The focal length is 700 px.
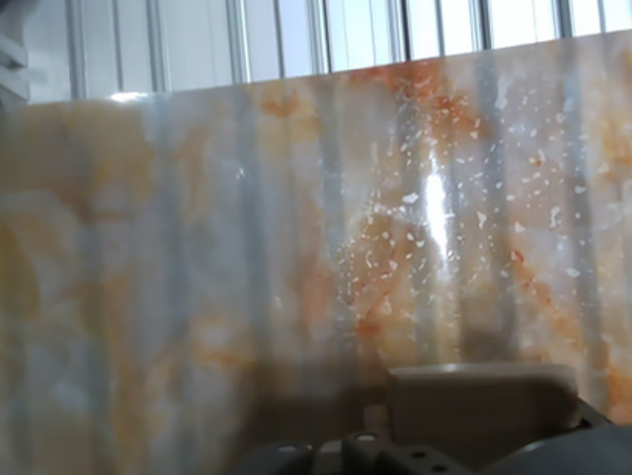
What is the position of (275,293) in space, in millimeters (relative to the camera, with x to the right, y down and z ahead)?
(-22, 31, 387)

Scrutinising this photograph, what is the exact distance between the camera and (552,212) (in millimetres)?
381

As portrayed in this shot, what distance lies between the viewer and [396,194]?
387mm

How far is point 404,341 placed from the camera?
0.381m

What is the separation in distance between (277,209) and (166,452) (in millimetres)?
146

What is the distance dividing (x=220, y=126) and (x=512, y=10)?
0.176 m

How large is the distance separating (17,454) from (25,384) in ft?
0.124

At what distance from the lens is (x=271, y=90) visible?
395 mm

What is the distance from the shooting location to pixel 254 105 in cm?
39.5

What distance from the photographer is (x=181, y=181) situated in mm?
394

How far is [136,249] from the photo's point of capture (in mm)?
393

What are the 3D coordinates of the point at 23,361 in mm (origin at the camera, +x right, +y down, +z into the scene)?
(-159, 68, 392)

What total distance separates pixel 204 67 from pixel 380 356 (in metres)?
0.189

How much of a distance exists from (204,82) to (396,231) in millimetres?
136

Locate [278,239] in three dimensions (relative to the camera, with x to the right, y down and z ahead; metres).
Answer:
(-0.021, 0.001, 0.389)

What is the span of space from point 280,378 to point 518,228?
155 millimetres

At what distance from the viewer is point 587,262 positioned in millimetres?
378

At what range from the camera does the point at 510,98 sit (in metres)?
0.386
